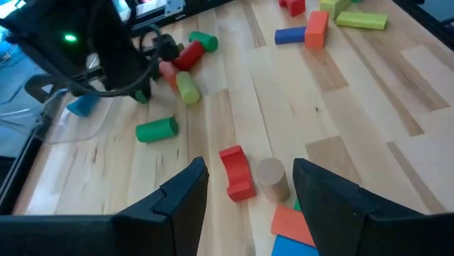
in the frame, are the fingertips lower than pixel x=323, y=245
no
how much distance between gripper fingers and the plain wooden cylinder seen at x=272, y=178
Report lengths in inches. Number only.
4.9
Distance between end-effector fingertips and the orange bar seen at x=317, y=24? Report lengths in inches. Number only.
14.1
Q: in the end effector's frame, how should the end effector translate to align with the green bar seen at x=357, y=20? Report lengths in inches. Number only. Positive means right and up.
[8.0, 3.9]
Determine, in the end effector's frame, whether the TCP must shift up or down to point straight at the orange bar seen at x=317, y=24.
up
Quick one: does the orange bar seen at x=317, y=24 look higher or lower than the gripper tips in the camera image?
higher
